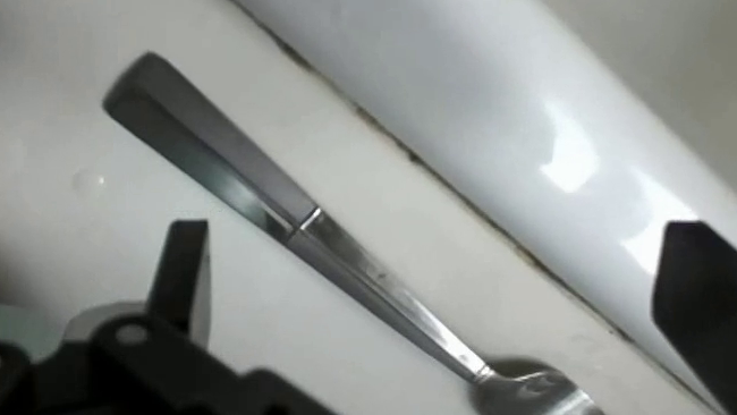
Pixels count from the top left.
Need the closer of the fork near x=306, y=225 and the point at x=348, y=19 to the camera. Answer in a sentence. The nearer to the camera, of the fork near x=306, y=225 and the point at x=348, y=19, is the point at x=348, y=19.
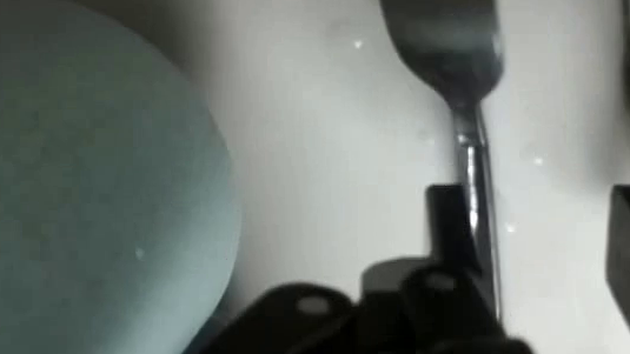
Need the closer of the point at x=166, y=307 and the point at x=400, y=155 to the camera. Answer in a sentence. The nearer to the camera, of the point at x=166, y=307 and the point at x=400, y=155, is the point at x=166, y=307.
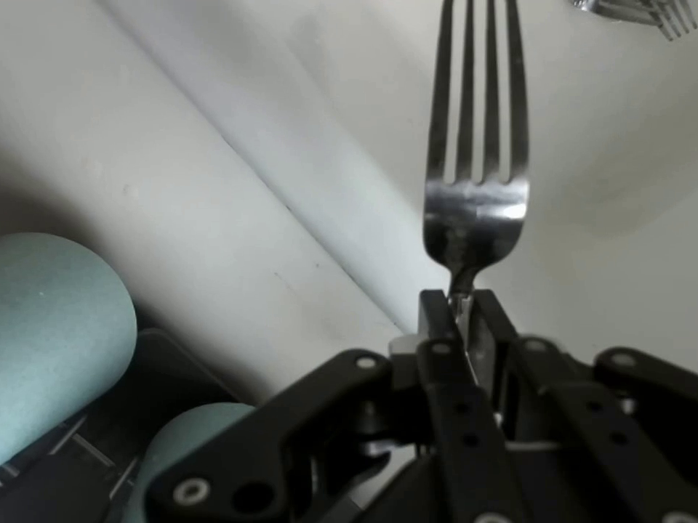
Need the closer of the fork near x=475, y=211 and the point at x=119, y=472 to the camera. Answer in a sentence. The nearer to the camera, of the fork near x=475, y=211 and the point at x=119, y=472, is the fork near x=475, y=211.
